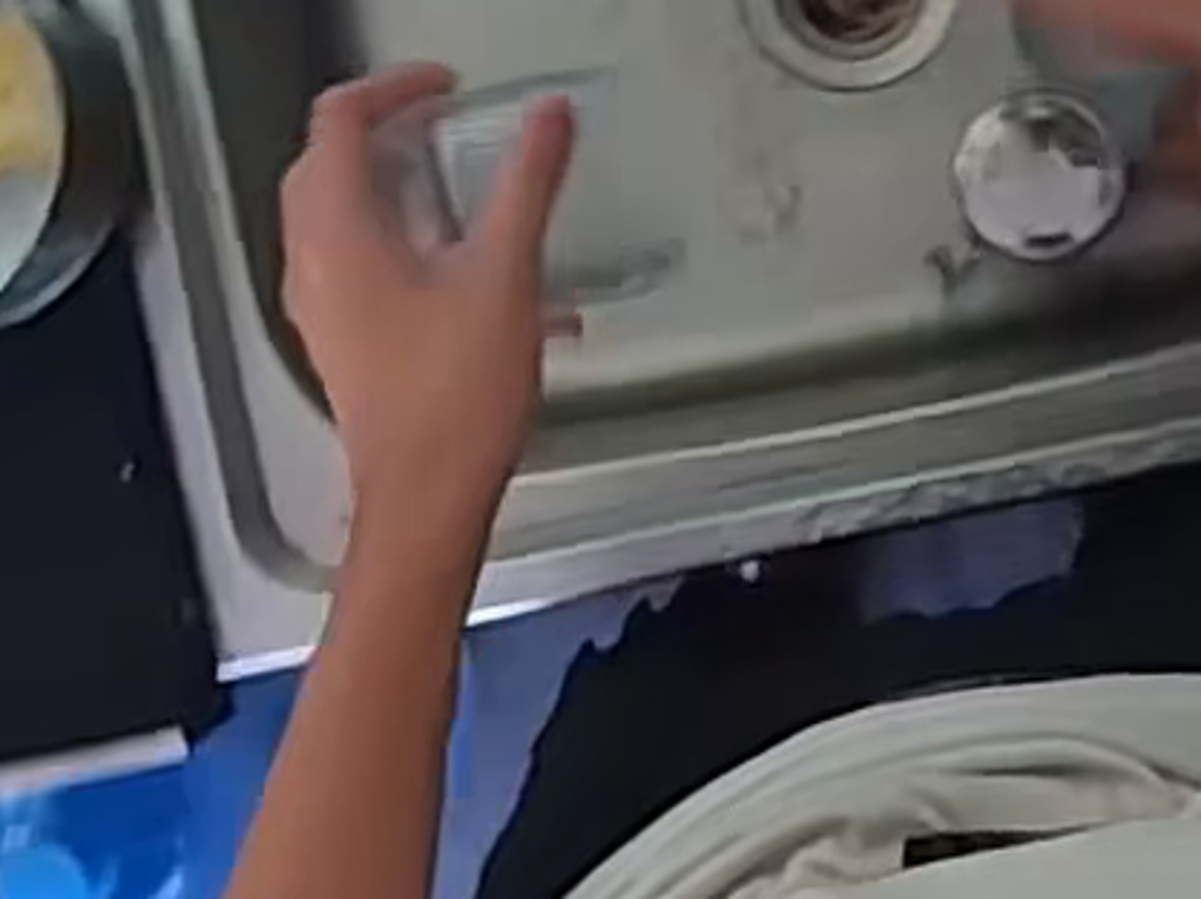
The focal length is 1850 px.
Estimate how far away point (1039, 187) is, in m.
0.85
